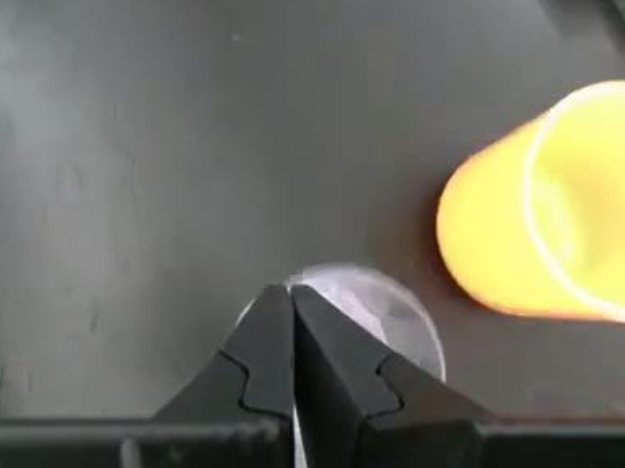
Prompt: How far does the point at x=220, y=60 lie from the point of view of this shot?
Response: 27.9 cm

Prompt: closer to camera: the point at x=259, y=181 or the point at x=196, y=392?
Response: The point at x=196, y=392

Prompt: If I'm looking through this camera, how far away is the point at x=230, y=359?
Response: 7.1 cm

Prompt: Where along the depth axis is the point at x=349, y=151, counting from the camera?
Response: 28.6 cm

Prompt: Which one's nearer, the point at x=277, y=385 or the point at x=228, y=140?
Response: The point at x=277, y=385

